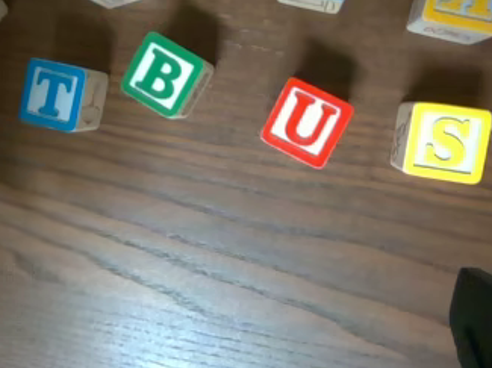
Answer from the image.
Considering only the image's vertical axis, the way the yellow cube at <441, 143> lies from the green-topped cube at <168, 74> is down.
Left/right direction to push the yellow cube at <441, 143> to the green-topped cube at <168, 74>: left.
